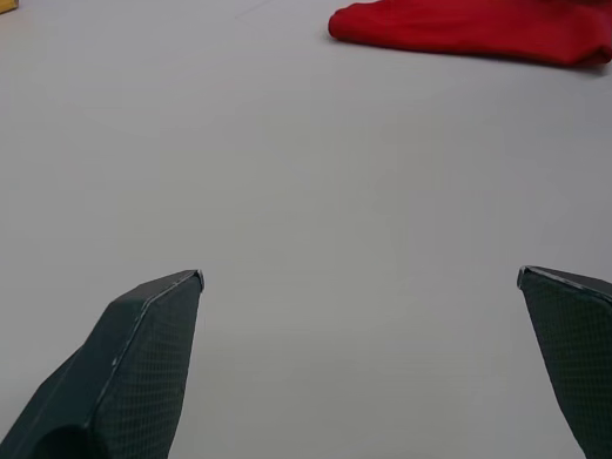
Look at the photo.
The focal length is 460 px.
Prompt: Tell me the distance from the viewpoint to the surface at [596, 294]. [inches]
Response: 2.9

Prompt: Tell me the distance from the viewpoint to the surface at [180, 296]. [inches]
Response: 3.4

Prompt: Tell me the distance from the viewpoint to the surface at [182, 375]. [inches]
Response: 3.3

